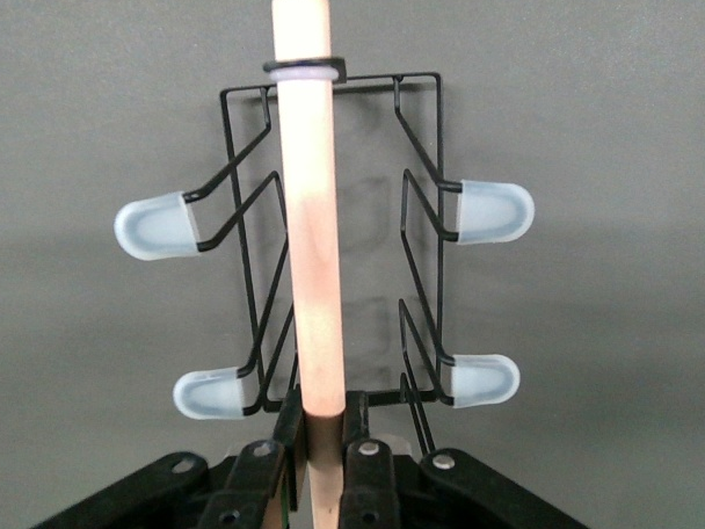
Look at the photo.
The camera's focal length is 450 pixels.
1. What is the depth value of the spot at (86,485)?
About 38 cm.
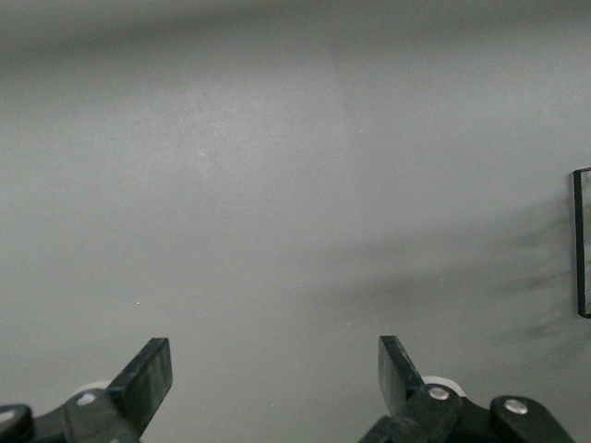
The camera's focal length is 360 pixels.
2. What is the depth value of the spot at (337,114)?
About 51 cm.
